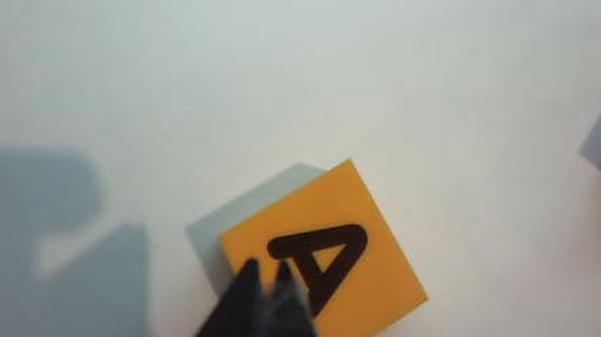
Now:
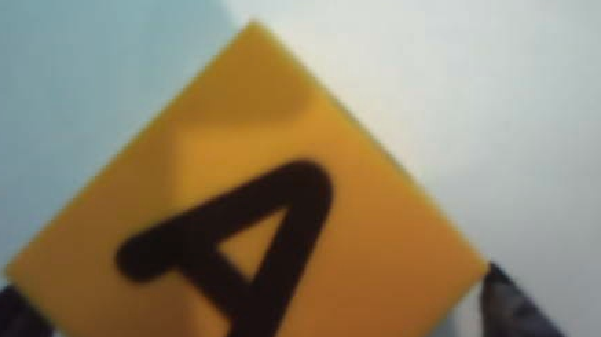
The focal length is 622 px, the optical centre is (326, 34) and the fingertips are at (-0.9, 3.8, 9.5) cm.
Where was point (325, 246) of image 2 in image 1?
[359, 266]
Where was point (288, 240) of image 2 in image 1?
[343, 259]
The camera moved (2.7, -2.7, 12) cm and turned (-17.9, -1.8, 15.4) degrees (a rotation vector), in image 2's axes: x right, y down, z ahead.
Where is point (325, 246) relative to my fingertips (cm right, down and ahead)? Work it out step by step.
Same point in image 1: (359, 266)
Lens distortion: small
Corrected for the turn = (359, 266) rotated by (17.9, 1.8, -15.4) degrees = (408, 46)
Shift in y = 46 − 246 = -200 px
Pixels from centre = 46 − 34 = 12 px
Depth = (focal length × move down − pixels from centre × move ahead) / shift = (622 × (-2.7) − 12 × 12) / (-200) = (-1679.4 − 144) / (-200) = -1823.4 / (-200) = 9.1 cm
Right of the camera = (x − centre x) × depth / focal length = (325 − 326) × 9.1 / 622 = 0.0 cm
Down from the camera = (y − centre y) × depth / focal length = (246 − 34) × 9.1 / 622 = 3.1 cm
From the fingertips = (right, down, depth) − fingertips = (0.0, 3.1, 9.1) − (-0.9, 3.8, 9.5) = (0.9, -0.7, -0.4) cm
Would the fingertips close on that exact spot? yes
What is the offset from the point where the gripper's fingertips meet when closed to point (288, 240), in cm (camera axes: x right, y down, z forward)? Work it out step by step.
Same point in image 1: (343, 259)
Lens distortion: small
Corrected for the turn = (343, 259) rotated by (17.9, 1.8, -15.4) degrees = (392, 44)
Shift in y = 44 − 240 = -196 px
Pixels from centre = 44 − 34 = 10 px
Depth = (focal length × move down − pixels from centre × move ahead) / shift = (622 × (-2.7) − 10 × 12) / (-196) = (-1679.4 − 120) / (-196) = -1799.4 / (-196) = 9.2 cm
Right of the camera = (x − centre x) × depth / focal length = (288 − 326) × 9.2 / 622 = -0.6 cm
Down from the camera = (y − centre y) × depth / focal length = (240 − 34) × 9.2 / 622 = 3.0 cm
From the fingertips = (right, down, depth) − fingertips = (-0.6, 3.0, 9.2) − (-0.9, 3.8, 9.5) = (0.3, -0.8, -0.3) cm
Would the fingertips close on that exact spot? yes
